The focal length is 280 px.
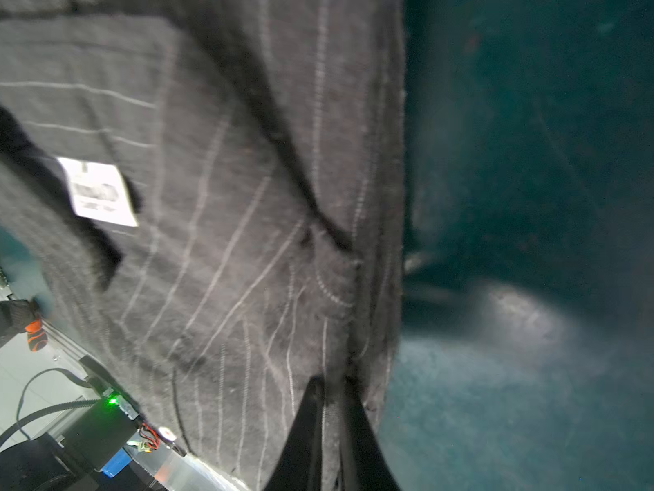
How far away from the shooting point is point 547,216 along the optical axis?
65mm

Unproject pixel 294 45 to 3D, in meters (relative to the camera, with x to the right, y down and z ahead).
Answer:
(-0.006, -0.037, 0.054)

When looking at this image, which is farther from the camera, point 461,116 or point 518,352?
point 518,352

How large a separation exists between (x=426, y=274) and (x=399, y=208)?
23 mm

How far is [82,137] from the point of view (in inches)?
3.14

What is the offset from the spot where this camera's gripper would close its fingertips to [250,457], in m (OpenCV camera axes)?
(-0.036, 0.052, 0.045)

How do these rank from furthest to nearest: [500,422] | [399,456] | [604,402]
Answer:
[399,456] > [500,422] > [604,402]

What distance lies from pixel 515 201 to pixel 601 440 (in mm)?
77

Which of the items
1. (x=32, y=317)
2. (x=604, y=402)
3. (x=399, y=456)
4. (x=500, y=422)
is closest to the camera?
(x=604, y=402)

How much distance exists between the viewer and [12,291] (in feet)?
1.401

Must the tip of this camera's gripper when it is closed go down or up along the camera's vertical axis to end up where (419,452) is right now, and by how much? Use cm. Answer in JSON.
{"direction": "down", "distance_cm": 4.2}

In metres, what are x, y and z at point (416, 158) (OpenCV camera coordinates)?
(0.023, -0.021, 0.072)

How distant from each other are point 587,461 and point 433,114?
0.373ft

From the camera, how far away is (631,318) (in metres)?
0.067

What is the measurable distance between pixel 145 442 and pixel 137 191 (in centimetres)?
44.2

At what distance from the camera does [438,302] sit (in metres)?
0.089

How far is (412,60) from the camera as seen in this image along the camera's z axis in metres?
0.062

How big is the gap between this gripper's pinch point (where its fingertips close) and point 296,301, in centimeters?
3.3

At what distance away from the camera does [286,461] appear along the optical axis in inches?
2.65

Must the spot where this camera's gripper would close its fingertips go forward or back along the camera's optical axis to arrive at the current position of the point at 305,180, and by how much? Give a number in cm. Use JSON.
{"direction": "back", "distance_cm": 2.7}

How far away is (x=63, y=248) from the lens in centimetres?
11.8

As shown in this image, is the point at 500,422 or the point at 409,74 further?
the point at 500,422

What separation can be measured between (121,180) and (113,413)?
391 millimetres

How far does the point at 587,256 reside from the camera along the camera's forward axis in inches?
2.55

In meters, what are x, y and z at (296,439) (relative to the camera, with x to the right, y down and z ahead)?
(-0.008, 0.047, 0.073)

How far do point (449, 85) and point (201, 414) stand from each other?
163mm

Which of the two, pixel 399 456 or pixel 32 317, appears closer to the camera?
pixel 399 456
